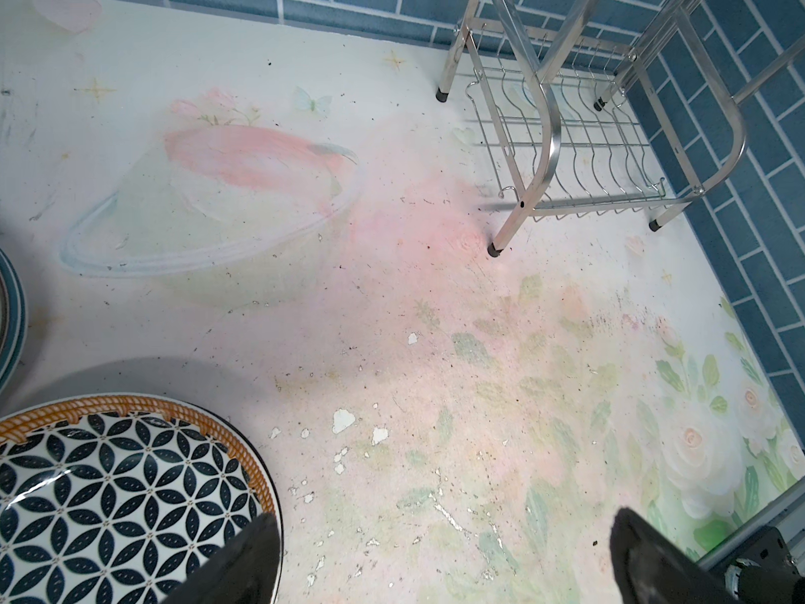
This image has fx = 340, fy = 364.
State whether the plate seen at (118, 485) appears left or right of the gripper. Left
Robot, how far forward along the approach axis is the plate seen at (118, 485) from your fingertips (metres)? Around 0.094 m
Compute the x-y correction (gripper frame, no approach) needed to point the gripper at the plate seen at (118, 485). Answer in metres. Left by 0.219 m / down by 0.104 m
